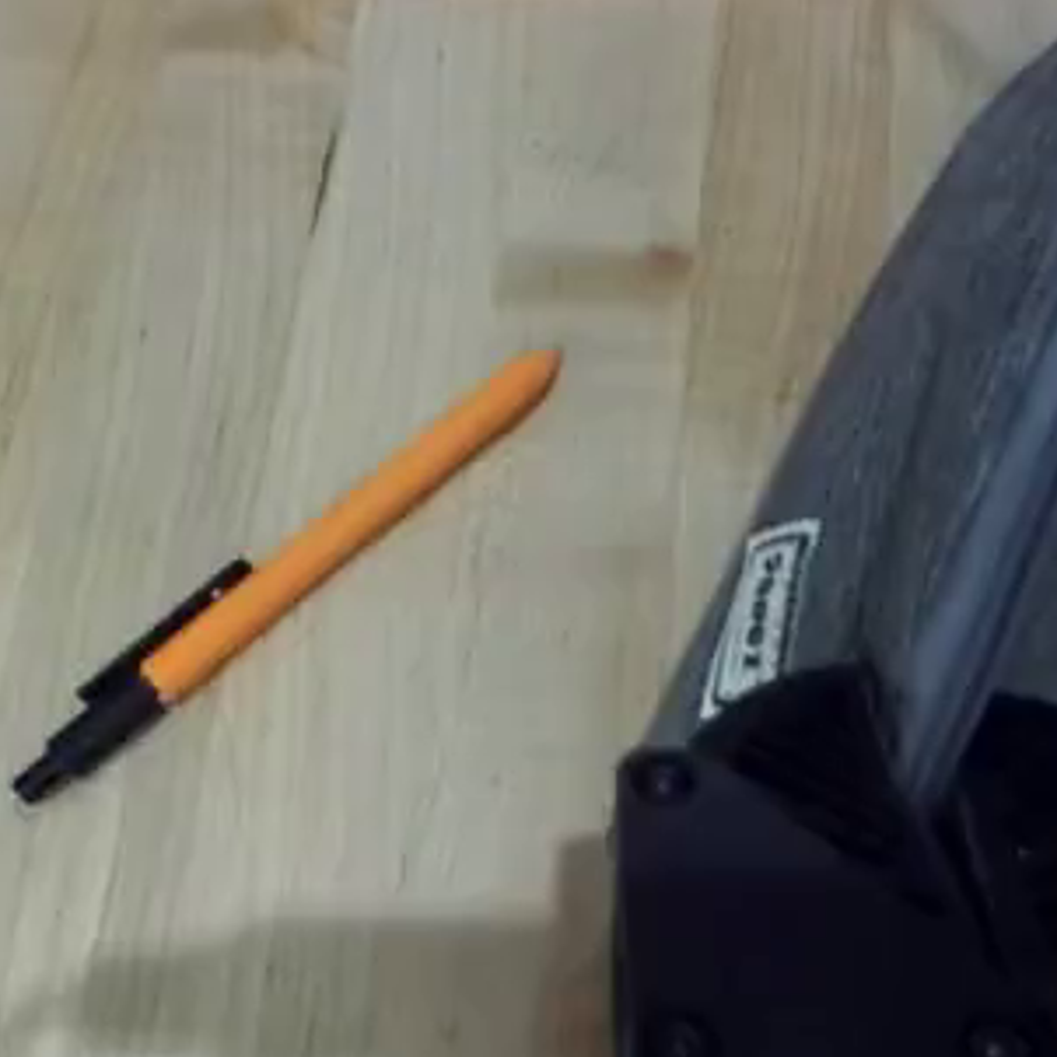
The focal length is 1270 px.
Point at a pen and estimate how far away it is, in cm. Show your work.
Position in the image: (218, 621)
Edges: (16, 788), (550, 351)
Apparent size = √((550 - 16)² + (788 - 351)²) = 690 px
Real size ≈ 14.5 cm
Distance = focal length · real size / apparent size = 1270 · 14.5 / 690 = 26.7 cm
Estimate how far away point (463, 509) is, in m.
0.282
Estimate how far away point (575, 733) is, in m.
0.267
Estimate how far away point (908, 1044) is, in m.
0.119
